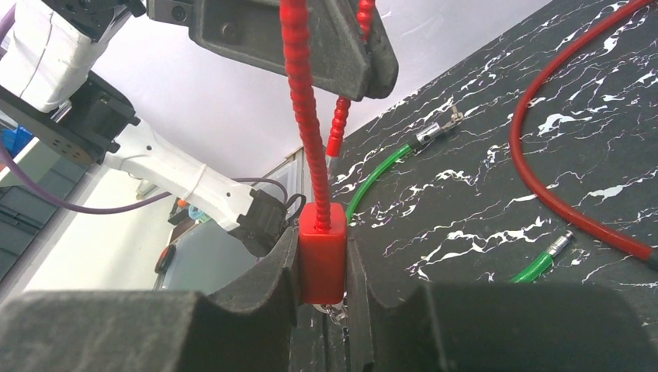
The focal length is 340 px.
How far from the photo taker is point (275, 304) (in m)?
0.082

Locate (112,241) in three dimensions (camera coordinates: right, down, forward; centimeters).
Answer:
(-112.5, 27.0, 173.1)

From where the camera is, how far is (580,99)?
1.398ft

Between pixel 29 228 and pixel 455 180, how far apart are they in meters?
2.384

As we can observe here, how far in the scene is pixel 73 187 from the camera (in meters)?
2.140

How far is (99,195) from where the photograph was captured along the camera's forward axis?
206.6 centimetres

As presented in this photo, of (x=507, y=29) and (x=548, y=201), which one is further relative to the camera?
(x=507, y=29)

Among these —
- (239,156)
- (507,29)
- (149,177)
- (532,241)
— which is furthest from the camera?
(239,156)

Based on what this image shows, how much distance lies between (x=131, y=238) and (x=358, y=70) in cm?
184.4

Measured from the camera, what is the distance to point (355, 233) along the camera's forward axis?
0.546m

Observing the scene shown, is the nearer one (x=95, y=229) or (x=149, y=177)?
(x=149, y=177)

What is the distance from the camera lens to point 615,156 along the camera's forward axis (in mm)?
360

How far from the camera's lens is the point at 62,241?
75.17 inches

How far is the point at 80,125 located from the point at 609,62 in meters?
0.661

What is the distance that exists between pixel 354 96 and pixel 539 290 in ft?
0.290

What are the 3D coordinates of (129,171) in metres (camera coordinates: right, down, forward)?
(-0.264, -0.023, 0.440)

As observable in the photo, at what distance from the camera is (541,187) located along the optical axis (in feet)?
1.250

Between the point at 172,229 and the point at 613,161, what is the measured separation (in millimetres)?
1097

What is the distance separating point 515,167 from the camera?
1.406 ft

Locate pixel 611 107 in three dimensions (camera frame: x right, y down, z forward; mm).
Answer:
(334, -97, 394)

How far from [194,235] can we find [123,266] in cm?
90.5

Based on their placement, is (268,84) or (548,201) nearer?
(548,201)

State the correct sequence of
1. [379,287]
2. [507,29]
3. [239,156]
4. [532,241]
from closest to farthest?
1. [379,287]
2. [532,241]
3. [507,29]
4. [239,156]
